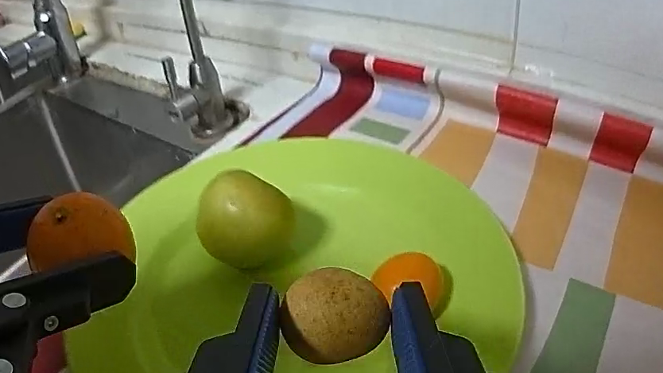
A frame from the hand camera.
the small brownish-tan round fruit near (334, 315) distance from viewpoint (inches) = 4.4
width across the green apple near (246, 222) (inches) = 1.9
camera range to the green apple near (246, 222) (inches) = 8.9
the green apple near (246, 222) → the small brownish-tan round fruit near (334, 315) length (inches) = 4.8
